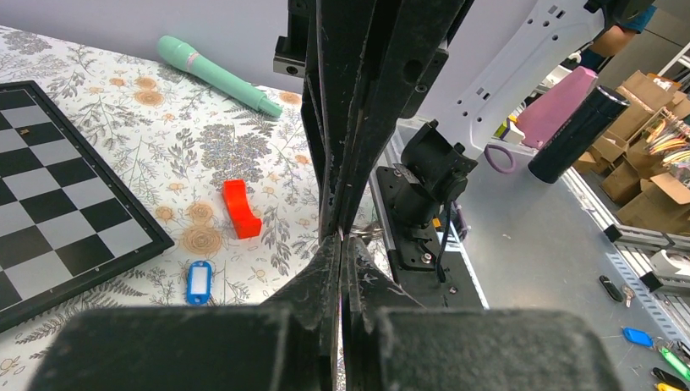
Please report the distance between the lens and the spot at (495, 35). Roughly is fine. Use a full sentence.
The photo places the spot at (495, 35) at a depth of 70 centimeters.
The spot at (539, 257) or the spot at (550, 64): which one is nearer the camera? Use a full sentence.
Between the spot at (550, 64) and the spot at (539, 257), the nearer to the camera turns out to be the spot at (550, 64).
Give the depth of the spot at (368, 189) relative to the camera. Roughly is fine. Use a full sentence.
The range from the camera to the spot at (368, 189) is 58 centimeters.
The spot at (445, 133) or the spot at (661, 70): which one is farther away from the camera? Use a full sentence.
Of the pair the spot at (445, 133) and the spot at (661, 70), the one farther out is the spot at (661, 70).
